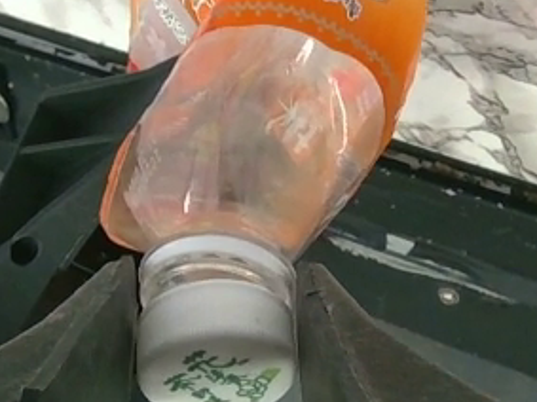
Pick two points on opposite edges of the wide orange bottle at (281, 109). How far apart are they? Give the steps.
Real span ≈ 5.0 cm
Edge pixels: (170, 78), (387, 140)
Apparent span = sqrt((387 - 170)^2 + (140 - 78)^2) = 226 px
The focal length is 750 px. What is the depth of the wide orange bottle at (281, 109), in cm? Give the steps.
Depth = focal length * real span / apparent span = 750 * 5.0 / 226 = 16.6 cm
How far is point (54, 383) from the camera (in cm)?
8.5
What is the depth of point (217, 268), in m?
0.14
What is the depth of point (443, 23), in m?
0.34
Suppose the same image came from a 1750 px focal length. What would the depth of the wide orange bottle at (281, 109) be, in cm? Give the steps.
Depth = focal length * real span / apparent span = 1750 * 5.0 / 226 = 38.7 cm
